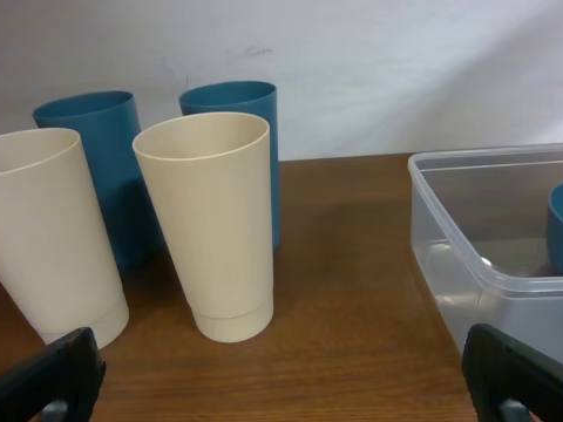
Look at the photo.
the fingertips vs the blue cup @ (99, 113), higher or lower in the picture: Lower.
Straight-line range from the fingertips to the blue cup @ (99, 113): 30.3 cm.
